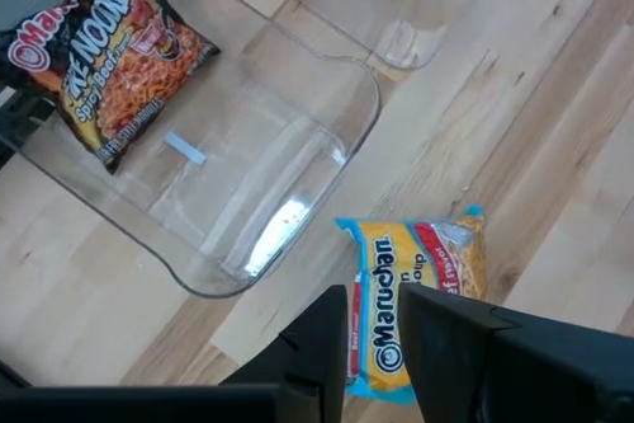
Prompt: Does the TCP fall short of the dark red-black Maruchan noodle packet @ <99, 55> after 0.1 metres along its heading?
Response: Yes

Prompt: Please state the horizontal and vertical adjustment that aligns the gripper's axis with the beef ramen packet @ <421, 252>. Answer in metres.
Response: right by 0.051, down by 0.057

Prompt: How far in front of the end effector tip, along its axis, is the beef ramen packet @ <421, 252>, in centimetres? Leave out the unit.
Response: 17.2

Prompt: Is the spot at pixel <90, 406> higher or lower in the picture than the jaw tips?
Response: Lower

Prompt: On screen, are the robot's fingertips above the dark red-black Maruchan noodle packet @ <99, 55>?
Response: No

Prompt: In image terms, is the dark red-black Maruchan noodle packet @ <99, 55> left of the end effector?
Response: Yes

